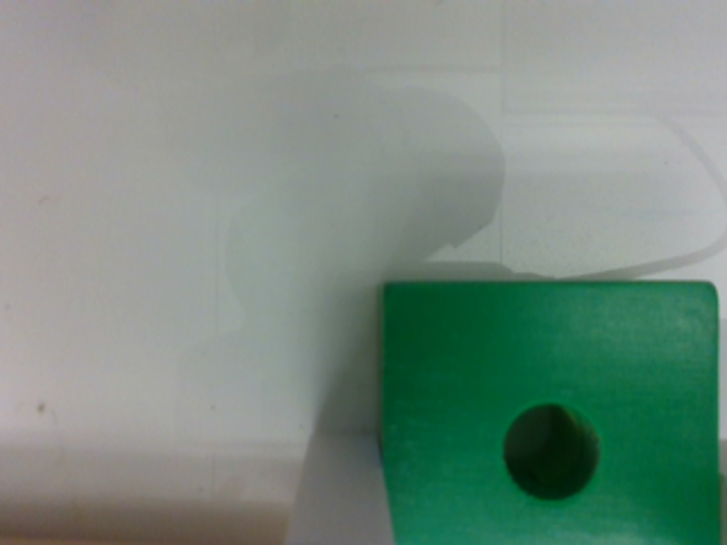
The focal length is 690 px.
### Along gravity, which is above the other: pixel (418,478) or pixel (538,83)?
The one that's higher is pixel (418,478).

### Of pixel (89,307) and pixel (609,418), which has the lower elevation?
Of pixel (89,307) and pixel (609,418), pixel (89,307) is lower.

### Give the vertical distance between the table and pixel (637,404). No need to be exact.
Pixel (637,404) is 0.03 m above the table.

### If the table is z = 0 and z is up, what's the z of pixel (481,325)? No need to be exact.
Pixel (481,325) is 0.03 m above the table.

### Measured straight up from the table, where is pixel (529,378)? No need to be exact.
Relative to the table, the height of pixel (529,378) is 0.03 m.

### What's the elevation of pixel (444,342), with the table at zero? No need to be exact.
Pixel (444,342) is 0.03 m above the table.

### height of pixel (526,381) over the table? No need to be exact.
Pixel (526,381) is 0.03 m above the table.

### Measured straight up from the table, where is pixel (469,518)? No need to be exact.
Relative to the table, the height of pixel (469,518) is 0.03 m.

